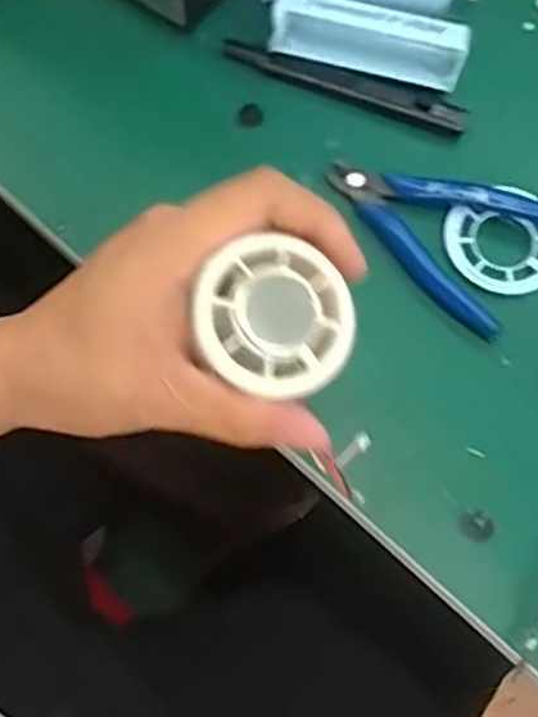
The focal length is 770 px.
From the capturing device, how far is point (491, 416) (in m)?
0.377

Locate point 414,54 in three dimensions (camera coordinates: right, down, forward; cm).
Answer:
(7.7, -16.4, 40.5)

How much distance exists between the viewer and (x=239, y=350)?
0.267 meters

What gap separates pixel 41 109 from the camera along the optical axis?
46.3 cm

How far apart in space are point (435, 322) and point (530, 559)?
116mm

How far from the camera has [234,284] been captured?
269mm

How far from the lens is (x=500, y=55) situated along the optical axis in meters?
0.436

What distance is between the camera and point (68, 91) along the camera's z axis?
46.4cm

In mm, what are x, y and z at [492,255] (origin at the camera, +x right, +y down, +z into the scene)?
(112, -54, 396)

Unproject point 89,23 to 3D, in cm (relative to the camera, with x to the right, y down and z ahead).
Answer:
(-10.9, -20.4, 44.2)

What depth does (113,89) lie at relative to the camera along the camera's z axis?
1.543 feet

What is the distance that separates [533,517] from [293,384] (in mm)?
157

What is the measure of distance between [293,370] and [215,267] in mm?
45

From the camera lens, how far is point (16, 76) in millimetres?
445

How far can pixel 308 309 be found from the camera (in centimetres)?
27.1

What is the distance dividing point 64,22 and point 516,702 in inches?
28.32
